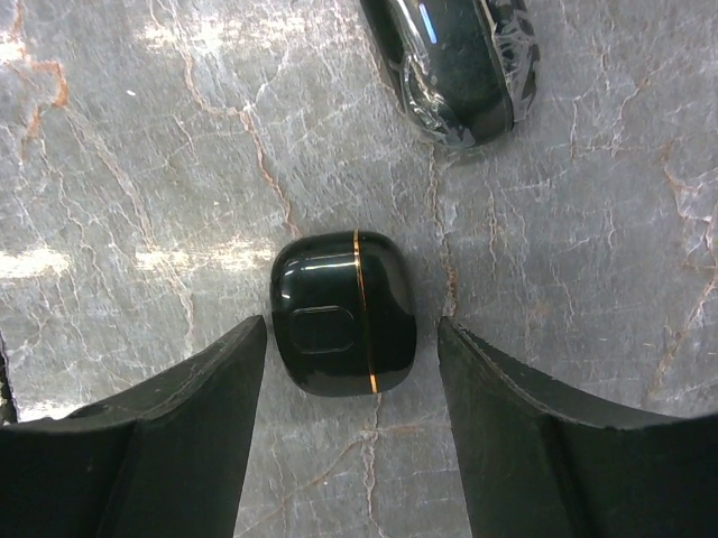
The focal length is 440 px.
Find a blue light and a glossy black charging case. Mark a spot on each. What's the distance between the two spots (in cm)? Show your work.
Blue light: pixel (424, 16), depth ≈ 11.0 cm
Glossy black charging case: pixel (342, 303), depth ≈ 12.9 cm
Difference across the image ≈ 7.7 cm
Depth difference = 12.9 - 11.0 = 1.9 cm
Total distance = √(difference across the image² + depth difference²) = √(7.7² + 1.9²) = 7.9 cm
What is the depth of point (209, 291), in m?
0.154
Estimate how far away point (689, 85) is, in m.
0.133
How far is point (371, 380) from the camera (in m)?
0.134
